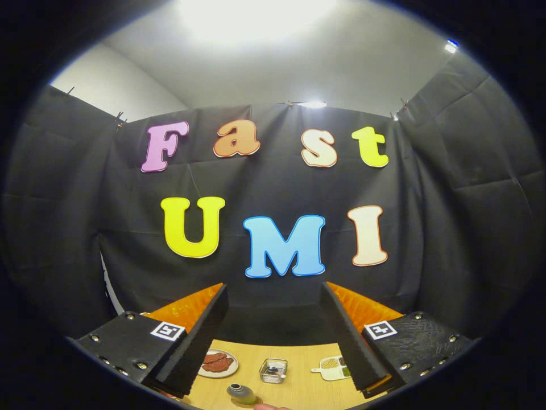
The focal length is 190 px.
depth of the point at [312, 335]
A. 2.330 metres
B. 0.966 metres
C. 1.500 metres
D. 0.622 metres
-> D.
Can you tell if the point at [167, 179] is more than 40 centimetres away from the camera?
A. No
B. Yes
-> B.
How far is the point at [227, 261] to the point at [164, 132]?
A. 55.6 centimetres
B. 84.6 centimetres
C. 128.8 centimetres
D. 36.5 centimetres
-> B.
